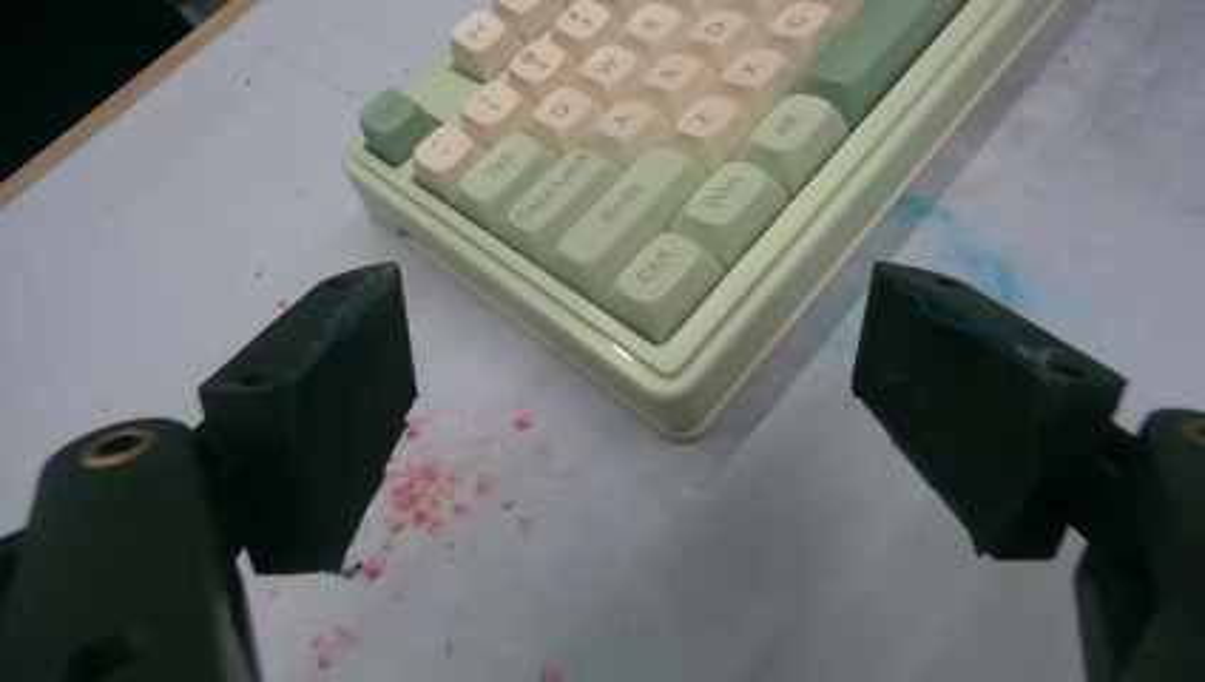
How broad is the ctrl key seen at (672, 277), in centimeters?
Approx. 2.2 centimeters
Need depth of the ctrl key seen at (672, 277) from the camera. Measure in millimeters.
Approx. 130 millimeters
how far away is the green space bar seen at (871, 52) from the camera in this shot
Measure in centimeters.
Approx. 14.5 centimeters
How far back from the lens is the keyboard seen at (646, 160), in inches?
Approx. 5.8 inches
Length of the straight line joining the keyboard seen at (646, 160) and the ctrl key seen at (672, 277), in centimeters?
Approx. 3.5 centimeters
